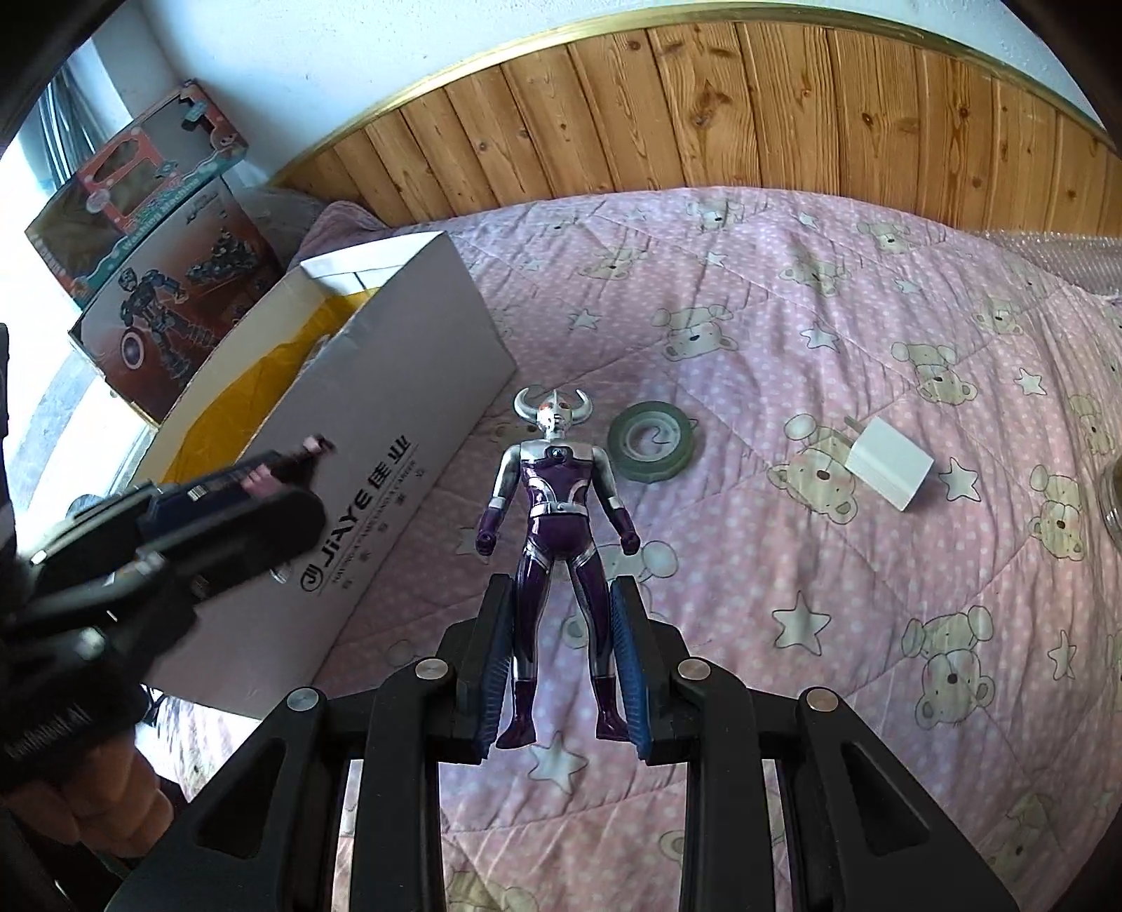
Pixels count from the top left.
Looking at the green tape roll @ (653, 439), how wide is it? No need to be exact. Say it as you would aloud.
forty-eight millimetres

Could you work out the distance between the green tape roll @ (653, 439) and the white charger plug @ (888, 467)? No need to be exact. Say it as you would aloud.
one hundred thirty-one millimetres

